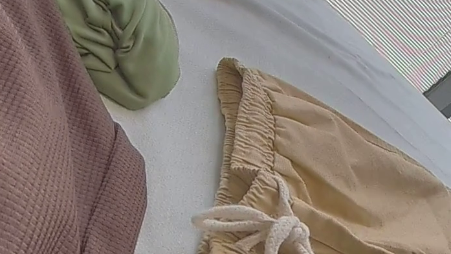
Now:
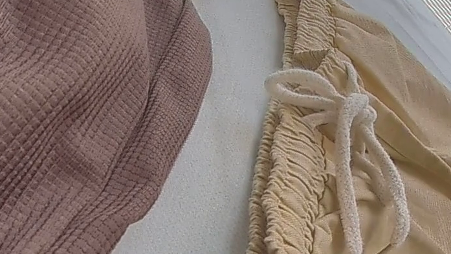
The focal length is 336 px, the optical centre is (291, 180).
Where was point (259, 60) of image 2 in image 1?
[198, 177]
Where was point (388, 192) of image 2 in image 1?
out of view
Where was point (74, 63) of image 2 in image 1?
out of view
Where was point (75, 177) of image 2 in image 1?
out of view
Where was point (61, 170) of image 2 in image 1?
out of view
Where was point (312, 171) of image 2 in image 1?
out of view
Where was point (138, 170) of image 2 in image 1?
out of view
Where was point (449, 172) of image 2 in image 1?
out of view
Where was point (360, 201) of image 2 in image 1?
out of view
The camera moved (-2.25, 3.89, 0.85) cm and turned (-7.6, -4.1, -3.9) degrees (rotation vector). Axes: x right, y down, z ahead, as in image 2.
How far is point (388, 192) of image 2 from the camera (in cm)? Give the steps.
Same point in image 1: out of view, so can't triangulate
Estimated depth ≈ 15.6 cm
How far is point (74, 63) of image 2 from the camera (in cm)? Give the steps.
Same point in image 1: out of view, so can't triangulate
Estimated depth ≈ 8.0 cm
